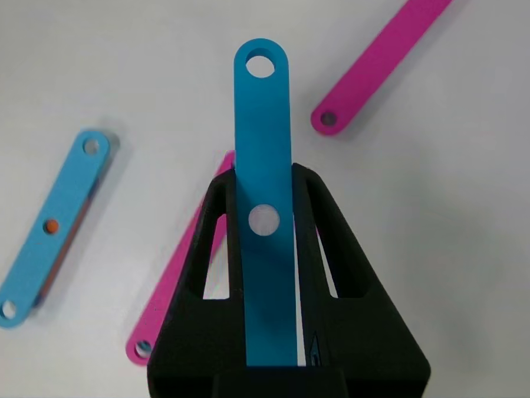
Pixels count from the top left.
The true length of the blue strip at (75,184), not its pixel size, is 117 mm.
The blue strip at (75,184) has a width of 20 mm.
The blue strip at (75,184) lies at roughly 213 mm from the camera.
